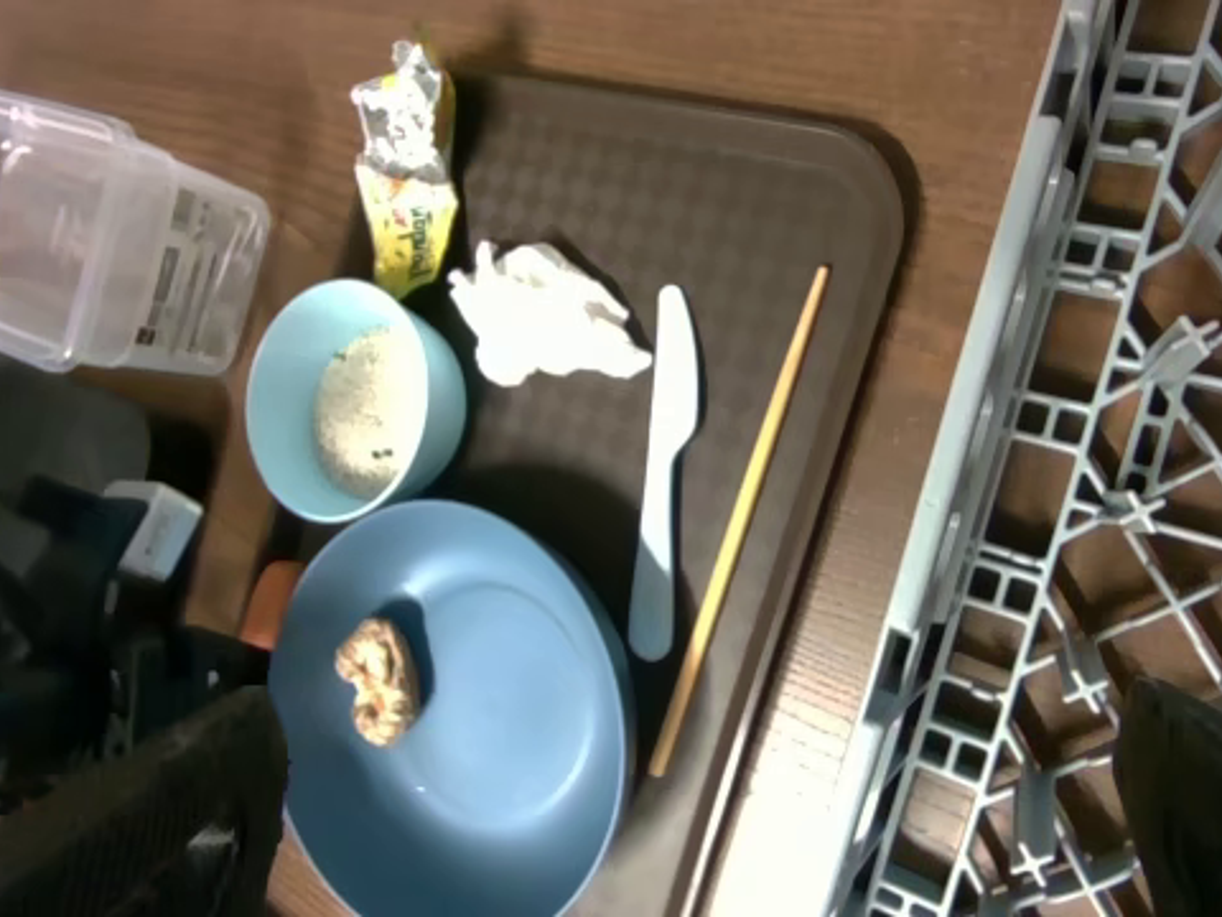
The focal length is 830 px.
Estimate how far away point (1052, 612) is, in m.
0.307
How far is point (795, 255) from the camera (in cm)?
36.7
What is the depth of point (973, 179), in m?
0.343
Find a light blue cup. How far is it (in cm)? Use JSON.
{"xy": [339, 309], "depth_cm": 42.1}
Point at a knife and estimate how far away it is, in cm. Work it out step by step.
Pixel: (673, 421)
Edges: (650, 661), (684, 301)
Apparent size = √((684 - 650)² + (661 - 301)²) = 362 px
True size ≈ 16.6 cm
Depth = focal length × true size / apparent size = 830 × 16.6 / 362 = 38.1 cm
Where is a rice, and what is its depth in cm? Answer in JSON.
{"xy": [372, 383], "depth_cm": 43.7}
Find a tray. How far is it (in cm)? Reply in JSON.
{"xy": [696, 194], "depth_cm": 38.7}
